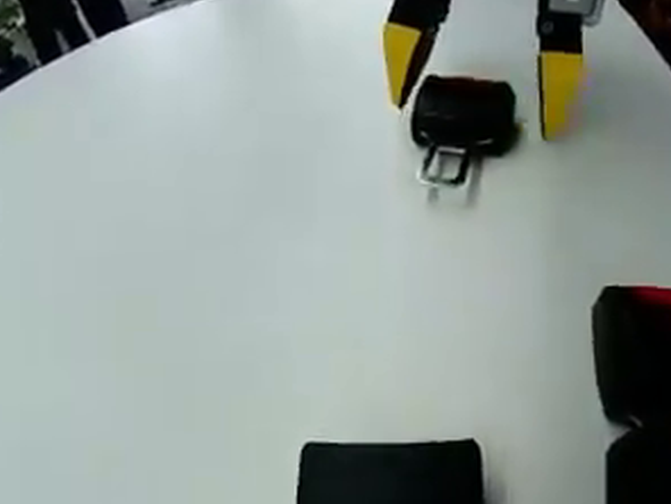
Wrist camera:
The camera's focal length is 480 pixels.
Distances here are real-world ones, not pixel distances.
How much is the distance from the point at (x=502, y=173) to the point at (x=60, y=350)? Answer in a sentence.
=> The distance separating the point at (x=502, y=173) and the point at (x=60, y=350) is roughly 9.2 inches.
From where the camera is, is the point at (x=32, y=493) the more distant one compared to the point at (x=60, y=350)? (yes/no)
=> No.
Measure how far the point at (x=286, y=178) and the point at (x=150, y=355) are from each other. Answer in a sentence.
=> In the real scene, the point at (x=286, y=178) and the point at (x=150, y=355) are separated by 4.5 inches, point to point.
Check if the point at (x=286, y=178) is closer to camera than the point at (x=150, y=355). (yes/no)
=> No.
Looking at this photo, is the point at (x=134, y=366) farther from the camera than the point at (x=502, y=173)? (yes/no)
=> No.
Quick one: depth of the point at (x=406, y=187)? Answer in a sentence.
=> From where the picture was taken, the point at (x=406, y=187) is about 9.0 inches away.
